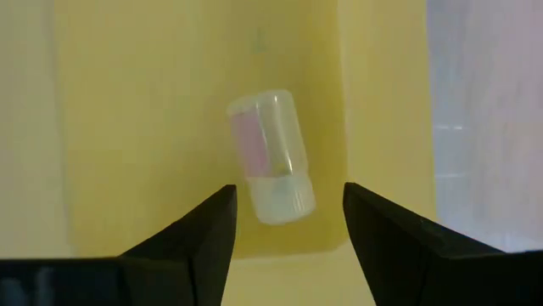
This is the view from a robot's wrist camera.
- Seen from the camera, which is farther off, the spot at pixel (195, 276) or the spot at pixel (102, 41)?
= spot at pixel (102, 41)
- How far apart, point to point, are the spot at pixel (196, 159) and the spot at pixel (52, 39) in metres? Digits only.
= 0.106
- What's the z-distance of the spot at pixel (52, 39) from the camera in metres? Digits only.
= 0.154
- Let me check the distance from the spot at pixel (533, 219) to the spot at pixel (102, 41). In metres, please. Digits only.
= 0.278
